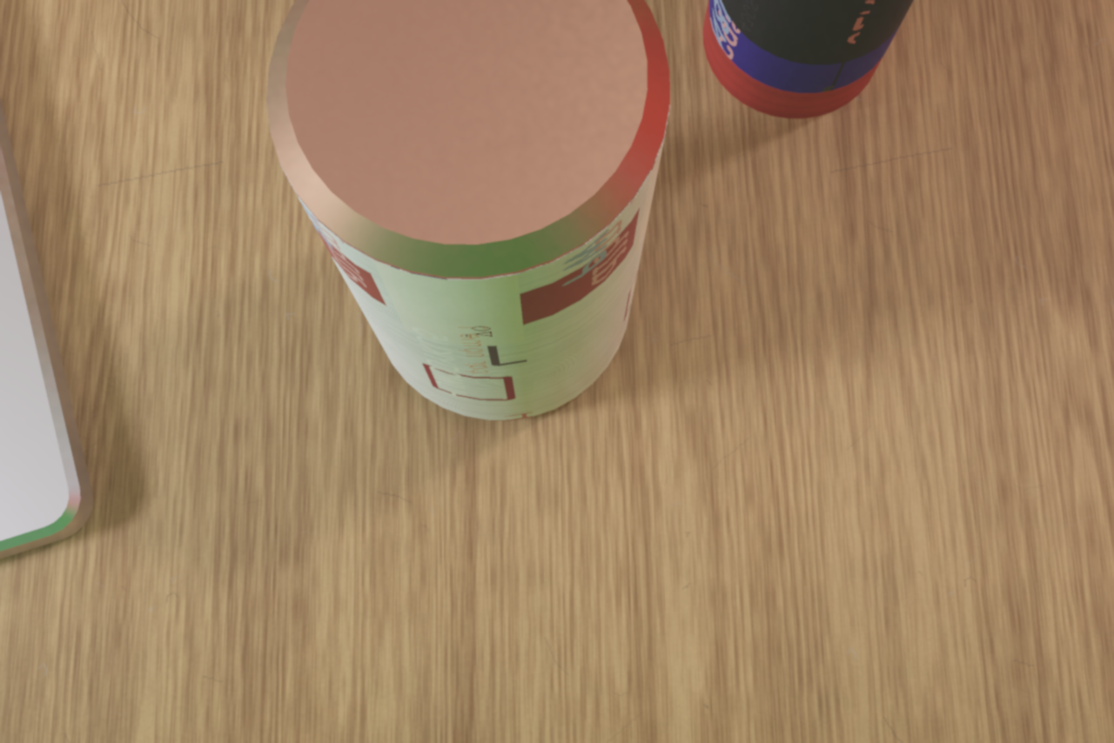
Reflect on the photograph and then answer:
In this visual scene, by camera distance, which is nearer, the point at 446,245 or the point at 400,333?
the point at 446,245

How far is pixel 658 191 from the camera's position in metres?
0.315

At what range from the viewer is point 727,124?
0.319 m

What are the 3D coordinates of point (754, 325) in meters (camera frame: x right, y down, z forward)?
(0.051, -0.012, 0.306)

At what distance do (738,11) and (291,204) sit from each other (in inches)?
4.94

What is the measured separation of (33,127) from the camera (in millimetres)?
319

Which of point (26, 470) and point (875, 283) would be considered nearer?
point (26, 470)

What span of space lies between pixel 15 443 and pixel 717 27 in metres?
0.204

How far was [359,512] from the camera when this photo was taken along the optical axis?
29.4 centimetres

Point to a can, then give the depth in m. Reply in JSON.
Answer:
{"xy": [479, 181], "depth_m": 0.185}

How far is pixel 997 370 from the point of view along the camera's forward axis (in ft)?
0.993

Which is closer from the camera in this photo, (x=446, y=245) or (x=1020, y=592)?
(x=446, y=245)

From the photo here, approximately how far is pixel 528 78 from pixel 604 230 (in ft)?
0.089

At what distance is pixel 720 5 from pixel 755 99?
0.029m

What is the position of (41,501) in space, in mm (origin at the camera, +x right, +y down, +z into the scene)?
(-124, 31, 283)

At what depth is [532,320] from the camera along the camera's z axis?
214 millimetres

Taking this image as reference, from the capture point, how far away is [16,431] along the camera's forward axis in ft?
0.943

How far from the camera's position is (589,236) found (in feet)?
0.612
